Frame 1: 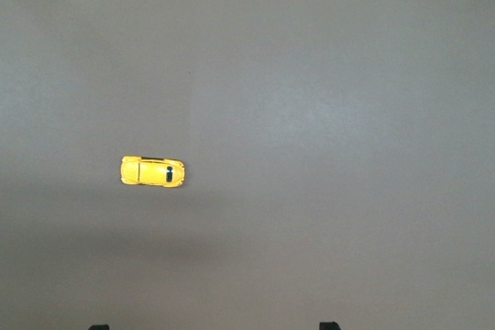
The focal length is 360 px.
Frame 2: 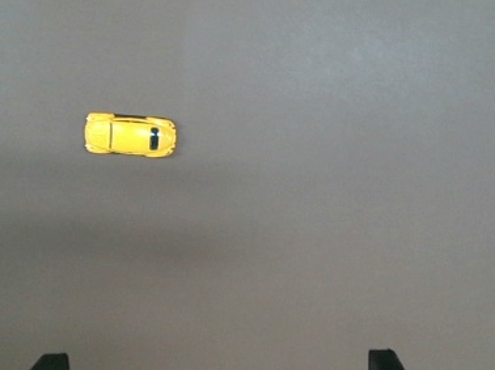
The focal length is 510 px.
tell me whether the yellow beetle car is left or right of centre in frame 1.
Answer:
left
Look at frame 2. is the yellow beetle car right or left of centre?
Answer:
left
